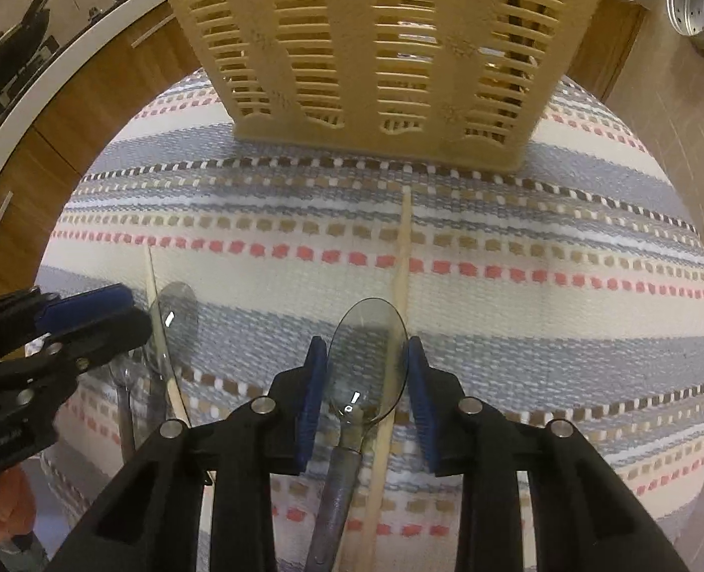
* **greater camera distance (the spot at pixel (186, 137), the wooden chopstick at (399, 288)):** spot at pixel (186, 137)
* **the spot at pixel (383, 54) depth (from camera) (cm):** 10
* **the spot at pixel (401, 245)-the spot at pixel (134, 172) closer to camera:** spot at pixel (401, 245)
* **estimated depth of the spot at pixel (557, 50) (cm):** 7
